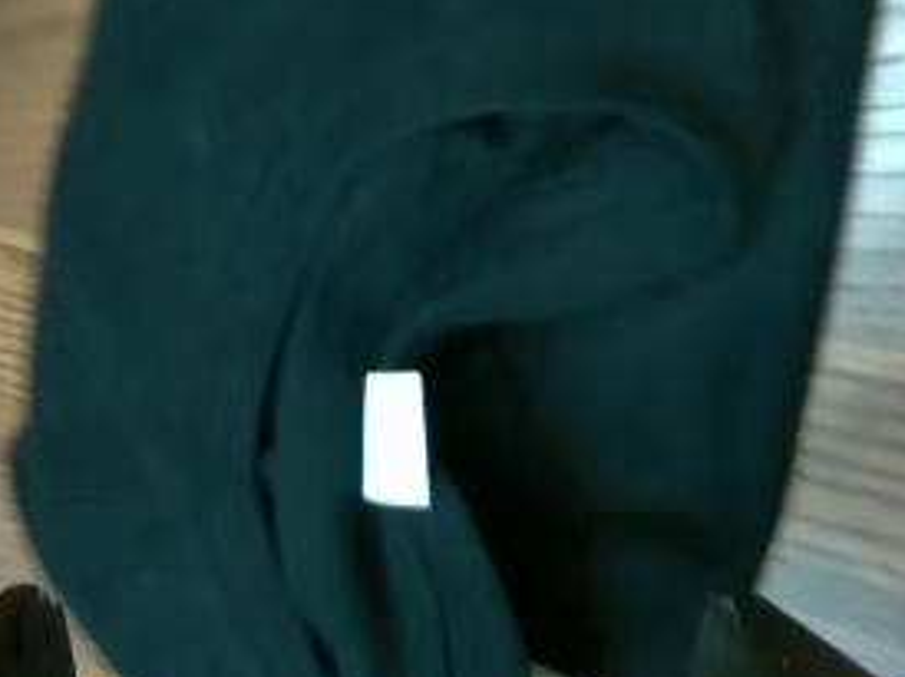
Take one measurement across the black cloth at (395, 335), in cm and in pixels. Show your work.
Actual size ≈ 22.0 cm
Edge pixels: (45, 265), (796, 416)
Apparent size = √((796 - 45)² + (416 - 265)²) = 766 px
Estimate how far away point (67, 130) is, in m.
0.332
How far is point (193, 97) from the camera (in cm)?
29.5
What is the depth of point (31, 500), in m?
0.345
